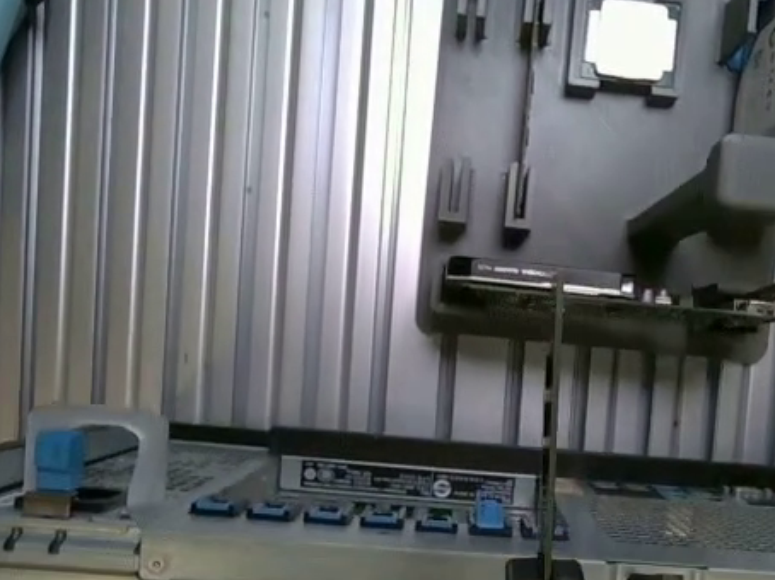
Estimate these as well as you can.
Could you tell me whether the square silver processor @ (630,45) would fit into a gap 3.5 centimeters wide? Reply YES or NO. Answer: NO
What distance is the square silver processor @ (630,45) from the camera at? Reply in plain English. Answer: Seen from the camera, the square silver processor @ (630,45) lies at a depth of 14.4 inches.
